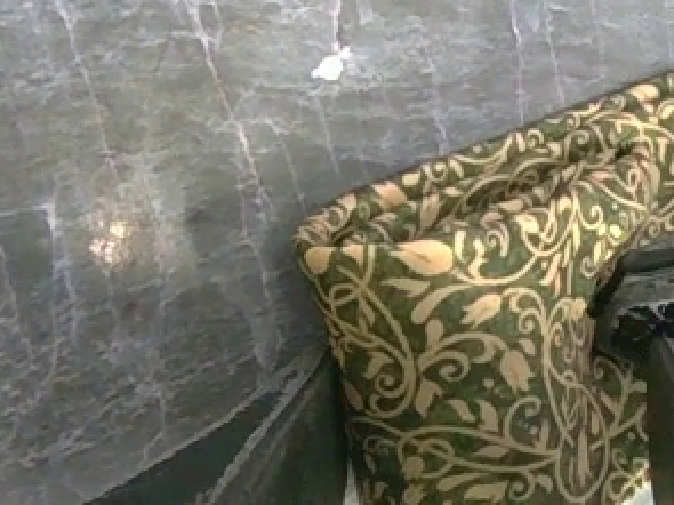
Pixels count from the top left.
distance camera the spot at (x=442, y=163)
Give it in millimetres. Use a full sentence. In this image, the depth of the spot at (x=442, y=163) is roughly 158 millimeters.
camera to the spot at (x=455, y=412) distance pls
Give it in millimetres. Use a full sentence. The spot at (x=455, y=412) has a depth from the camera of 132 millimeters.
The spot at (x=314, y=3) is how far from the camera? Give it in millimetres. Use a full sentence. The spot at (x=314, y=3) has a depth from the camera of 148 millimeters.
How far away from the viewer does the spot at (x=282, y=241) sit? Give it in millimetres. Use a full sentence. The distance from the camera to the spot at (x=282, y=241) is 150 millimeters.
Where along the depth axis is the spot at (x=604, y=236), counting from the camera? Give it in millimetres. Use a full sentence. Along the camera's viewing axis, the spot at (x=604, y=236) is 140 millimeters out.
